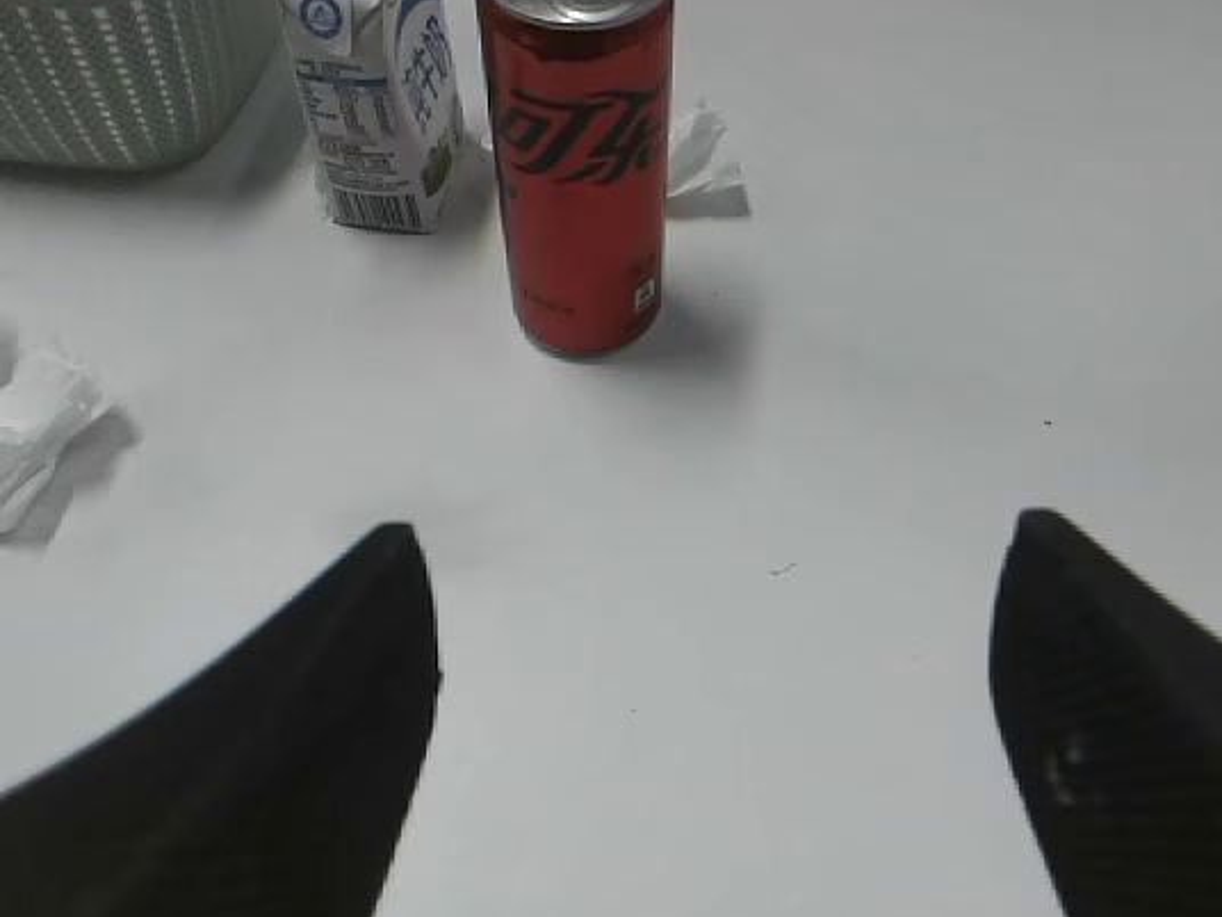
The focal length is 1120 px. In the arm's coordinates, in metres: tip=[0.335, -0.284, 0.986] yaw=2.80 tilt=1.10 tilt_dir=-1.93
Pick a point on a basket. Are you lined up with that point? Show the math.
Basket: pixel (140, 19)
Spot straight below the gripper: below the image
Error right in the image: about -0.184 m
Error up in the image: about 0.274 m
Image right, in the arm's axes = (cos(yaw), sin(yaw)) = (cos(2.80), sin(2.80)) = (-0.942, 0.335)
Image up, in the arm's axes = (-sin(yaw), cos(yaw)) = (-0.335, -0.942)
Move = error right * image right + error up * image up = -0.184 * (-0.942, 0.335) + 0.274 * (-0.335, -0.942) = (0.082, -0.320) m
Target = tip + move = (0.335, -0.284) + (0.082, -0.320) = (0.417, -0.604) m
Length of the move = sqrt(0.082^2 + (-0.320)^2) = 0.330 m
Lined up (within 0.02 m)? 0.330 >= 0.02, so no
